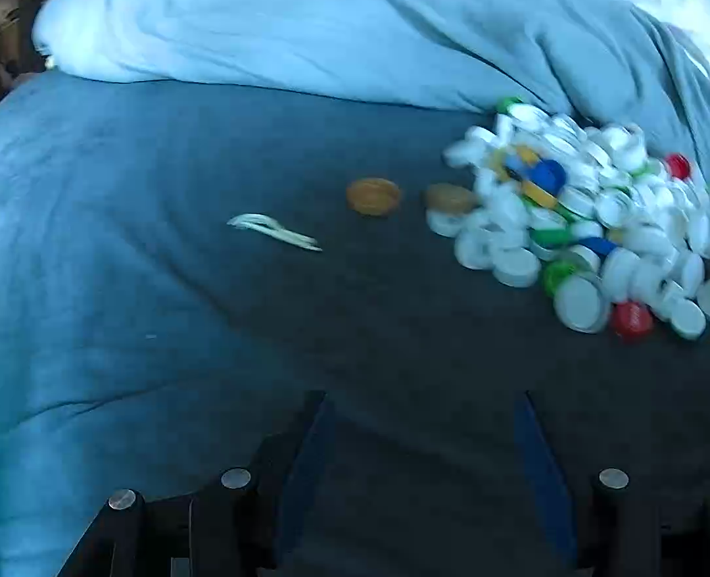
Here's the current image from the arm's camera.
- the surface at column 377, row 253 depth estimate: 30.0 cm.
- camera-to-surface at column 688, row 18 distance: 41.7 cm.
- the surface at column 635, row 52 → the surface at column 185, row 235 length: 53.9 cm.
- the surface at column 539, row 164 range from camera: 28.6 cm.
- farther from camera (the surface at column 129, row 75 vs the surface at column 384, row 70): The surface at column 129, row 75.
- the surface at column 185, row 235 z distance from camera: 32.5 cm.
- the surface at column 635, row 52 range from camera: 34.5 cm.
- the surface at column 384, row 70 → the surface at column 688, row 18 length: 60.1 cm.
